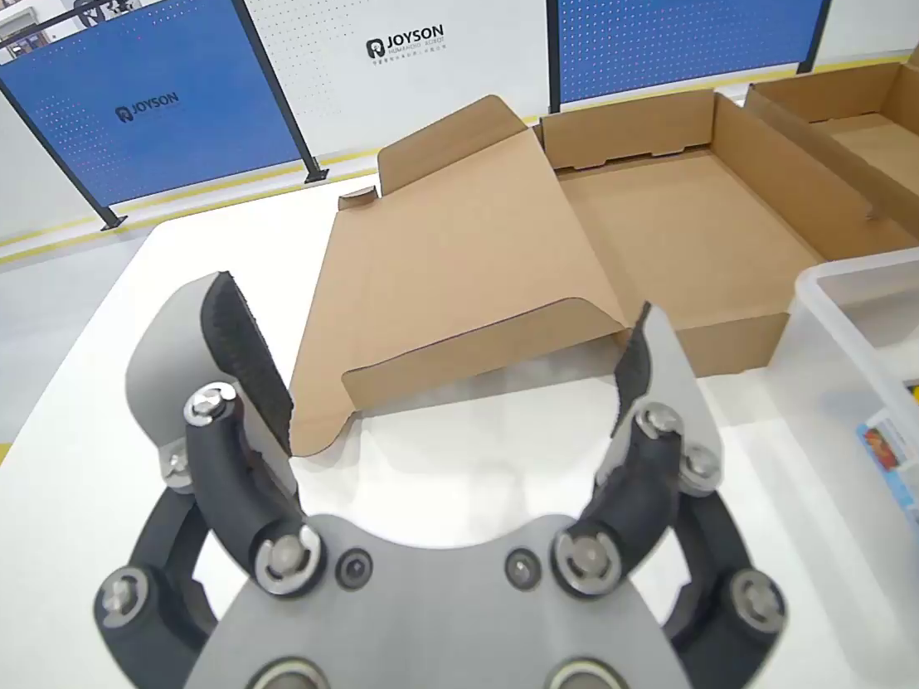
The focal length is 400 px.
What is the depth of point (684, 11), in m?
2.00
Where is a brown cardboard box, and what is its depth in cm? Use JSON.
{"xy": [482, 259], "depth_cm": 35.3}
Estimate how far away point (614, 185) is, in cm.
46.1
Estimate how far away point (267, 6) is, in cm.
187.9
